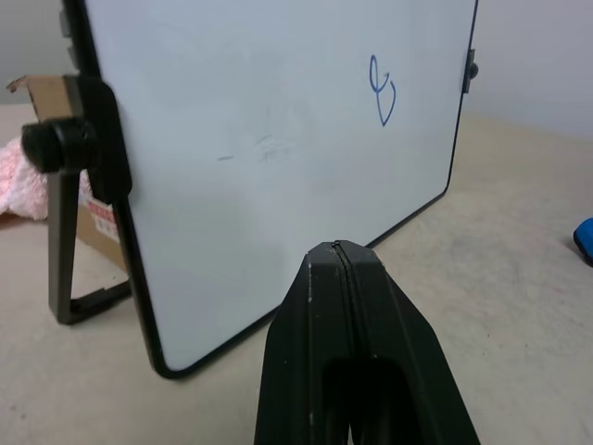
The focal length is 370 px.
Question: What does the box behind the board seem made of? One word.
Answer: Cardboard

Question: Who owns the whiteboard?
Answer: I can't tell from the photo who owns the whiteboard.

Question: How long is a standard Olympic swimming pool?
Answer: A standard Olympic swimming pool is 50 meters long.

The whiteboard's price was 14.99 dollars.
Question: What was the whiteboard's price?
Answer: The whiteboard's price was 14.99 dollars.

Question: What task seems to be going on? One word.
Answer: Erasing

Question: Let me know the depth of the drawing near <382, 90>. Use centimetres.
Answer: 19.9

